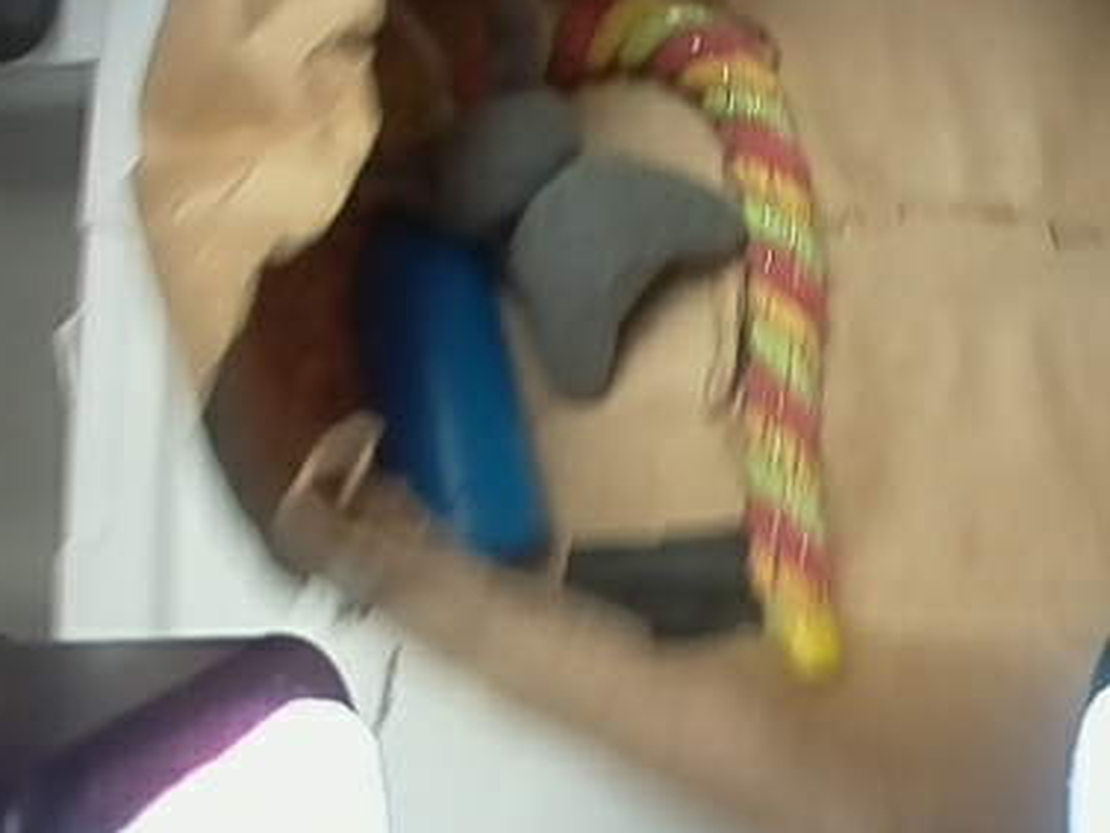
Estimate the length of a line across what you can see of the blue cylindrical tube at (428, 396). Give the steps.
True span ≈ 2.9 cm
Endpoints: (378, 408), (513, 378)
Apparent span = √((513 − 378)² + (408 − 378)²) = 138 px
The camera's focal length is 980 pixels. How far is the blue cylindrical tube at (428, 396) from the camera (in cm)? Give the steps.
Depth = focal length × true span / apparent span = 980 × 2.9 / 138 = 20.6 cm
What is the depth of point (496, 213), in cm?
20.5
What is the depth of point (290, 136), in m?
0.14
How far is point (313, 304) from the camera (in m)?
0.21
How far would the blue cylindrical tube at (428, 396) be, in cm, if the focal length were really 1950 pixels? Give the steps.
Depth = focal length × true span / apparent span = 1950 × 2.9 / 138 = 41.0 cm
